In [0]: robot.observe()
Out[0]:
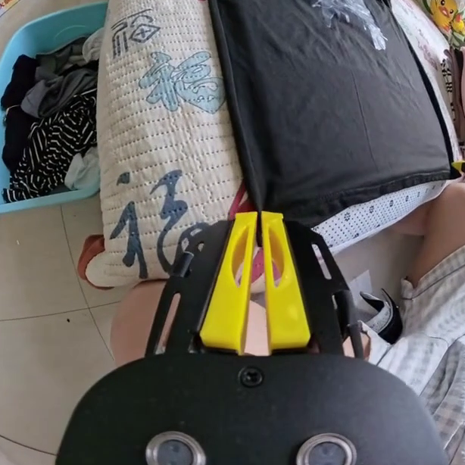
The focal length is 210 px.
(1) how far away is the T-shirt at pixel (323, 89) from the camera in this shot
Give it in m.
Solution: 0.237
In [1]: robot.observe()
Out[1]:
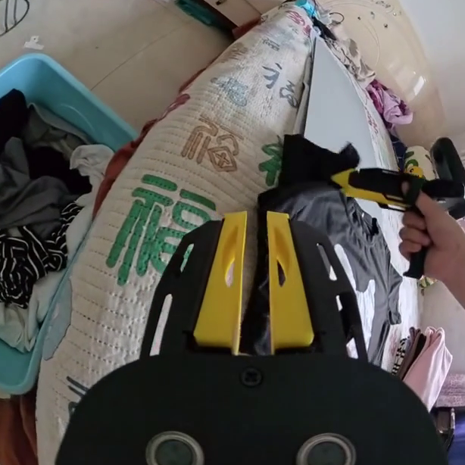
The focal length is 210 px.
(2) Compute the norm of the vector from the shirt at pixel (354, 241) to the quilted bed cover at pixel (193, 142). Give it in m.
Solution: 0.350
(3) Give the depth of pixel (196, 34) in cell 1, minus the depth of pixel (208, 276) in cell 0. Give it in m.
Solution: 0.823
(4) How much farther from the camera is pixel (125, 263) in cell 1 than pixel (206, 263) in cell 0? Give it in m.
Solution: 0.089
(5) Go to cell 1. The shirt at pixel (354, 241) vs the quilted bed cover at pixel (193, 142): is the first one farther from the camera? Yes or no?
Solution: yes
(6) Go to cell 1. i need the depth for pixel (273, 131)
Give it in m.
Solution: 0.339
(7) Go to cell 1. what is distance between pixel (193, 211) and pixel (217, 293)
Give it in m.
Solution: 0.155
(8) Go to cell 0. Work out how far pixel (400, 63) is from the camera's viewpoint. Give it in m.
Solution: 0.285
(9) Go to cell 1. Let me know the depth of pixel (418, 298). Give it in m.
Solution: 1.074
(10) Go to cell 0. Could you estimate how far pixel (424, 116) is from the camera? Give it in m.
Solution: 0.307
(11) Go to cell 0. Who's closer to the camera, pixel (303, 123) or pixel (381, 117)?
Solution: pixel (303, 123)
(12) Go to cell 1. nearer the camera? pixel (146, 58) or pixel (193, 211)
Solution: pixel (193, 211)
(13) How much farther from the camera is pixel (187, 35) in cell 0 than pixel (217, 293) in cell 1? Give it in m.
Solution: 0.117
